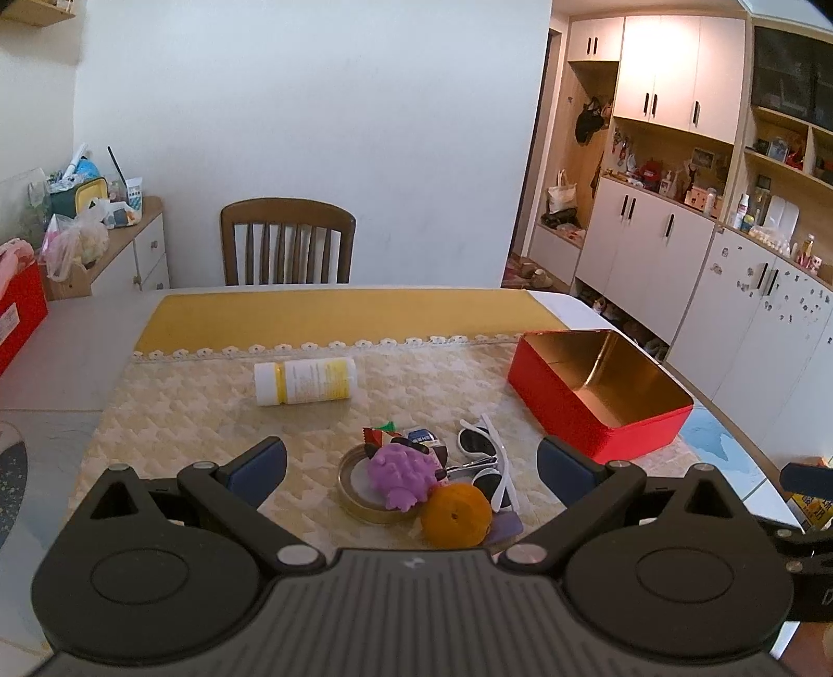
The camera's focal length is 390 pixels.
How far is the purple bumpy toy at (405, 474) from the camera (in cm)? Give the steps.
True size ~ 5.4 cm
Endpoints: (383, 443), (425, 501)
Size in the image = sqrt((425 - 383)**2 + (501 - 443)**2) = 72 px
Depth = focal length * true size / size in the image = 390 * 5.4 / 72 = 29.2 cm
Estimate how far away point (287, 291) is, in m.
0.62
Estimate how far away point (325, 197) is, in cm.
119.4
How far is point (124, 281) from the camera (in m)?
0.72
